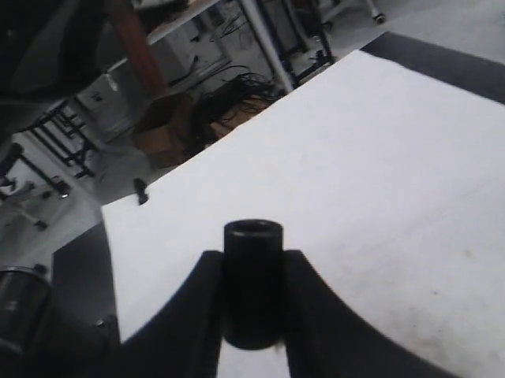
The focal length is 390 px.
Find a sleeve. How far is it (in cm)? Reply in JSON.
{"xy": [252, 279], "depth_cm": 10.5}
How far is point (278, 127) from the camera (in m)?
0.70
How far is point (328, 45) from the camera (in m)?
2.24
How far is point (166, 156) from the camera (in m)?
2.17
